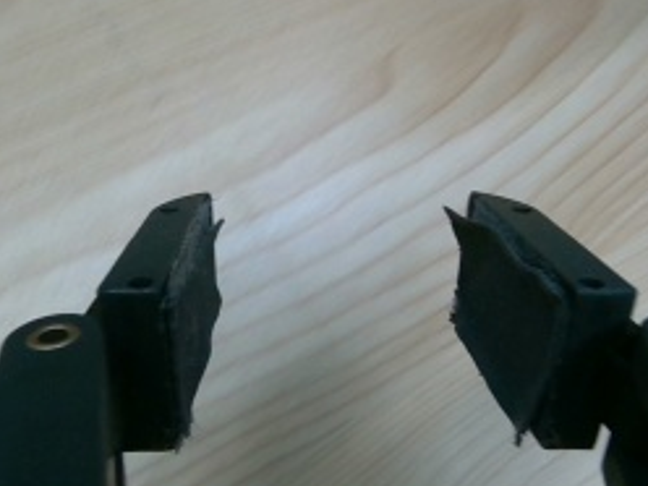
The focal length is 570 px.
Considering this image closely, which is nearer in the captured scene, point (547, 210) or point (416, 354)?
point (416, 354)

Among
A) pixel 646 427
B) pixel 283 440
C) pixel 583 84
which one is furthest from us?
pixel 583 84

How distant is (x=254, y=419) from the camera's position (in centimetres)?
12.2

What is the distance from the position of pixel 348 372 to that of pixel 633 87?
4.90 inches

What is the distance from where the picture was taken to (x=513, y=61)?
0.579ft

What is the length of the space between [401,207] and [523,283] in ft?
0.213

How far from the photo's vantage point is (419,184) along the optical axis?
6.04 inches

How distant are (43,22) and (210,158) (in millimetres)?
76

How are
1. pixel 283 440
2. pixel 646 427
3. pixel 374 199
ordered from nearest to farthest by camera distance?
pixel 646 427 → pixel 283 440 → pixel 374 199

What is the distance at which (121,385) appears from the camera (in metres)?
0.078

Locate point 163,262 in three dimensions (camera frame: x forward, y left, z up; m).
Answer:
(0.082, 0.024, -0.003)

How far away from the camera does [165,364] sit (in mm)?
77

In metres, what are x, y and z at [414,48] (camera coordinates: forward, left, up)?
(0.177, -0.028, 0.060)

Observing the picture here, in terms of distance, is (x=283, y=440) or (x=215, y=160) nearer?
(x=283, y=440)

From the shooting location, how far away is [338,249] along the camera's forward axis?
143 millimetres

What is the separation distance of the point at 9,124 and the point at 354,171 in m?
0.097

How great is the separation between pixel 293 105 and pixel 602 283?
10.7 centimetres

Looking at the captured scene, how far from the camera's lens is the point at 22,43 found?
0.169 m

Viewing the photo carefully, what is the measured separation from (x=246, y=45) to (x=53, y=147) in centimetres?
6.5

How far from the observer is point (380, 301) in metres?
0.137

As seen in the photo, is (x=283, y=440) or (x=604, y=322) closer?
(x=604, y=322)

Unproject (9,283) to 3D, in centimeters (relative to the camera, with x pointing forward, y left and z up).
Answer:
(13.3, 7.6, -1.0)

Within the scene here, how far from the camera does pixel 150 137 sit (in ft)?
0.509
